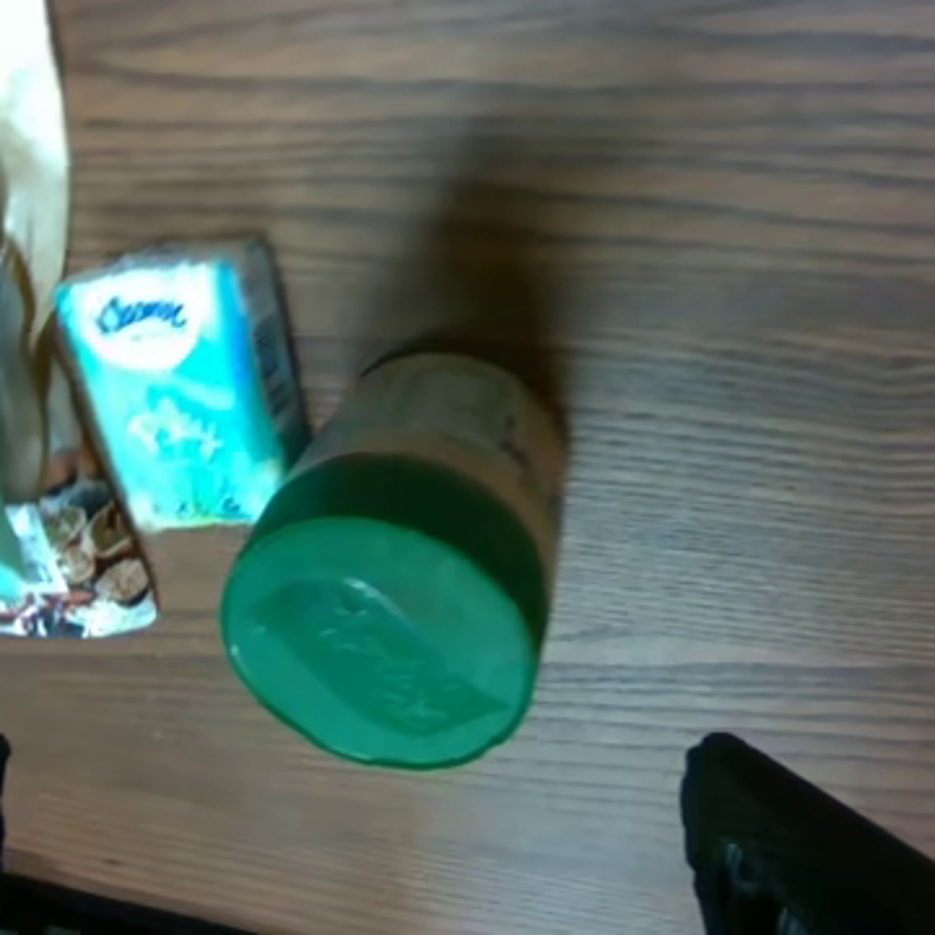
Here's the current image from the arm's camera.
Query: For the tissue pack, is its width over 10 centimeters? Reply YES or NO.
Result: NO.
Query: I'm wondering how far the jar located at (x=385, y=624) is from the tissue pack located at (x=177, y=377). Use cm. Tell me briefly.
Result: Estimated: 9.3 centimeters.
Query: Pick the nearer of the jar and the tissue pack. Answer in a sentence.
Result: That would be the jar.
